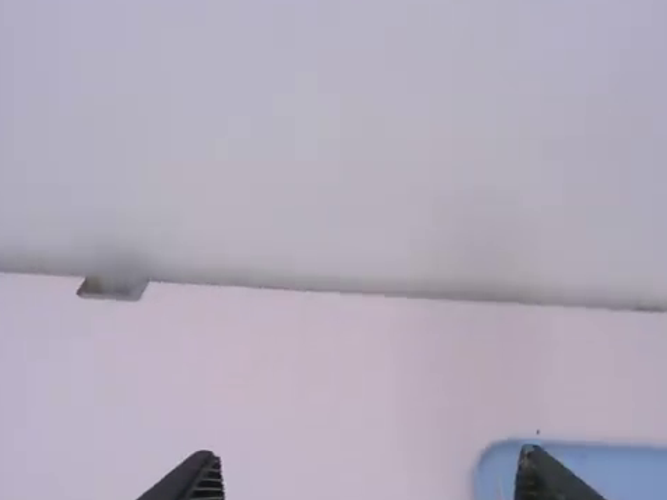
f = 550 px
For this image, determine the depth of the surface at <547, 442>. Report lengths in cm. Answer: 43.0 centimeters
So how far away from us is the surface at <441, 178> in this picture? Report lengths in cm. Answer: 52.0 centimeters
Determine the distance from the surface at <441, 178> to the surface at <80, 416>. Report lengths in cm. Answer: 37.6 centimeters
I'd like the distance from the camera to the surface at <206, 28>. Report lengths in cm. Answer: 45.5 centimeters
Less than 60 centimeters between the lens and the surface at <56, 381>? (Y/N) Answer: Y
Say how far the surface at <209, 423> is from the surface at <81, 151>. Report lengths in cm. Answer: 28.1 centimeters
What's the z-distance of the surface at <209, 423> from the camera? Report lengths in cm. Answer: 44.7 centimeters
Please tell me the depth of the surface at <81, 151> as seen from the camera. Report lengths in cm. Answer: 52.8 centimeters
